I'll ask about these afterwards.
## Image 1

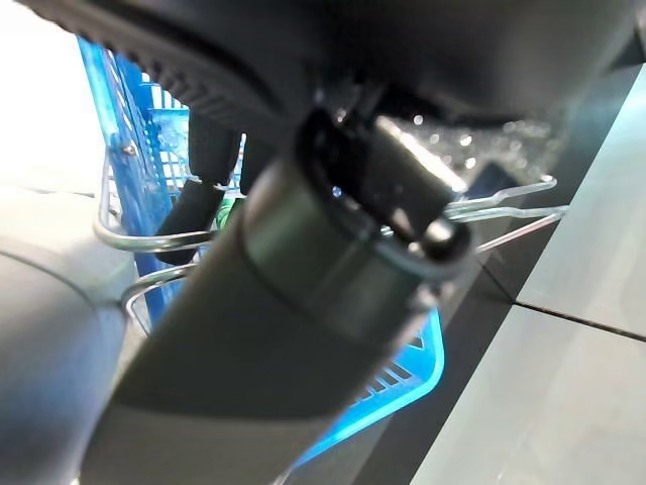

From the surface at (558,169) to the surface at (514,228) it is 181 mm.
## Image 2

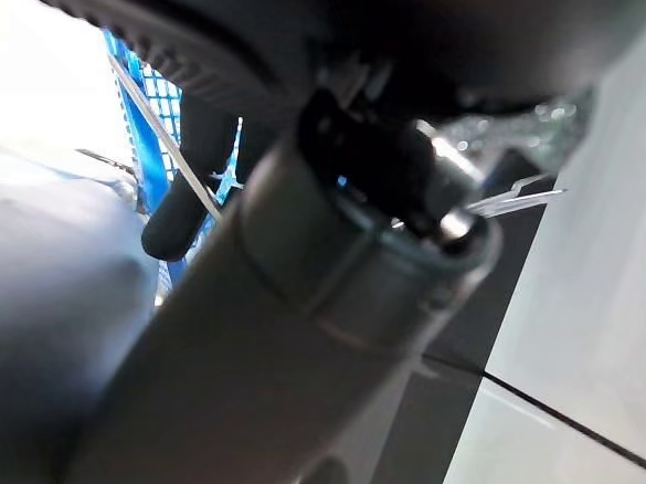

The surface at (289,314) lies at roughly 50 mm from the camera.
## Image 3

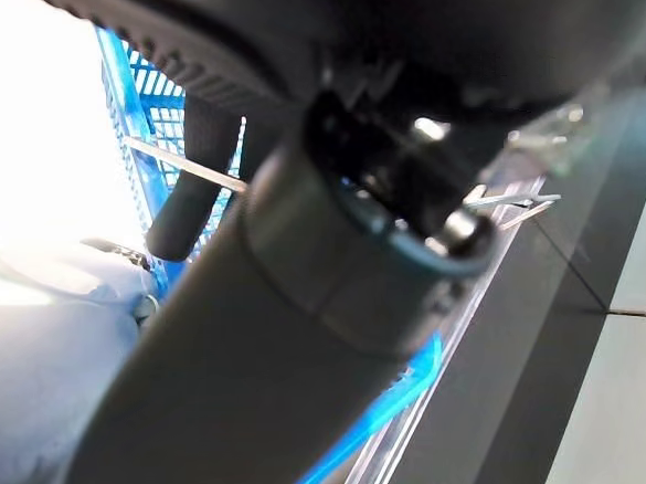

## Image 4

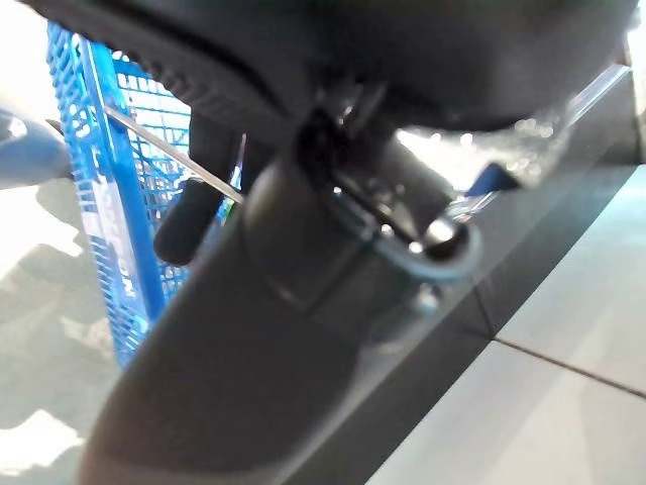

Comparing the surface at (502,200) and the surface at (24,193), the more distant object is the surface at (502,200).
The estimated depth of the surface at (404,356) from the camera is 573 mm.
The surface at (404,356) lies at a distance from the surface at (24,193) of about 632 mm.
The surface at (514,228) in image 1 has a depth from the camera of 663 mm.
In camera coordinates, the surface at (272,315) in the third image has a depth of 50 mm.
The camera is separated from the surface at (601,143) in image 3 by 663 mm.
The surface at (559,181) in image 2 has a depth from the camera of 606 mm.
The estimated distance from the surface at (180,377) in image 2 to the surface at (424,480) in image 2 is 691 mm.
